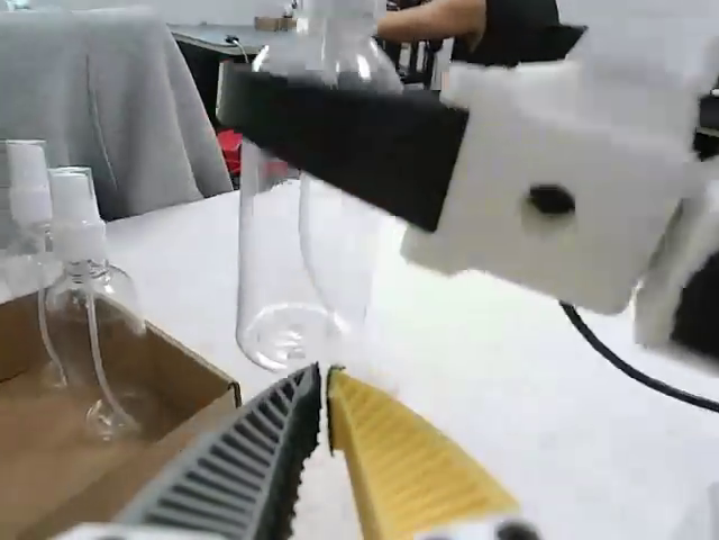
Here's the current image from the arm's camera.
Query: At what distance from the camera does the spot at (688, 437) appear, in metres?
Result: 0.293m.
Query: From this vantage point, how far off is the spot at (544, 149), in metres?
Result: 0.079m.
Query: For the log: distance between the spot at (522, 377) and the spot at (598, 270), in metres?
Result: 0.272m.
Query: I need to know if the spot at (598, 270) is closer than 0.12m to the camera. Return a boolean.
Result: True
